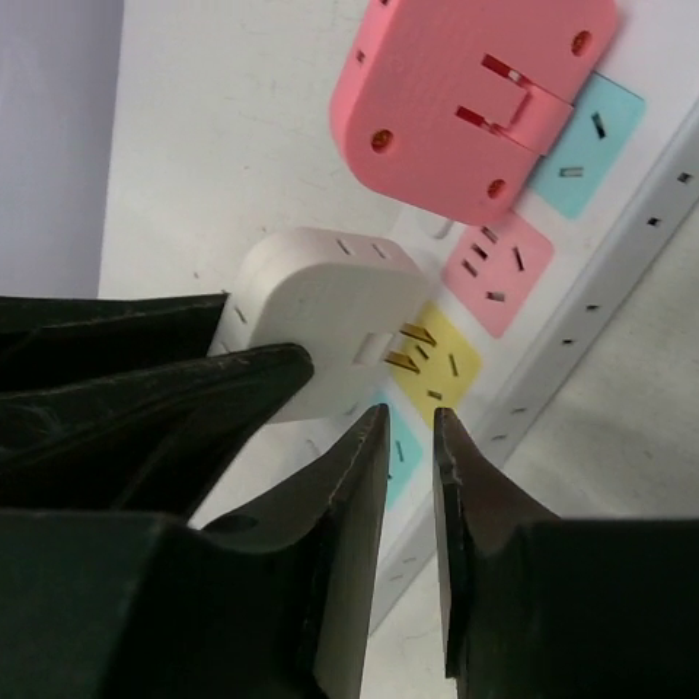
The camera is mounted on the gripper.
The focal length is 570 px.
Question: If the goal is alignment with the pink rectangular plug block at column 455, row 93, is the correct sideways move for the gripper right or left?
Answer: right

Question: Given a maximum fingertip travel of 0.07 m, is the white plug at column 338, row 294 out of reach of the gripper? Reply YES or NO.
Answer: NO

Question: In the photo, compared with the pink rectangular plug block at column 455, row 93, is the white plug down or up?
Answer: down

